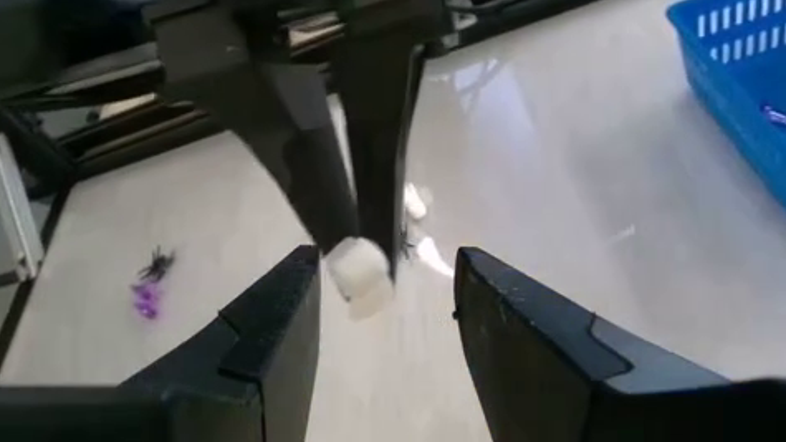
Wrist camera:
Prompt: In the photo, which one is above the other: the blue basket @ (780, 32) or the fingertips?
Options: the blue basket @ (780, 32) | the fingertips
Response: the blue basket @ (780, 32)

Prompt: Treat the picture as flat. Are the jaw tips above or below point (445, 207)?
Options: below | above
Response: below

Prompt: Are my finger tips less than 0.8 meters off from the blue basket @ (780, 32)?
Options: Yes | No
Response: Yes

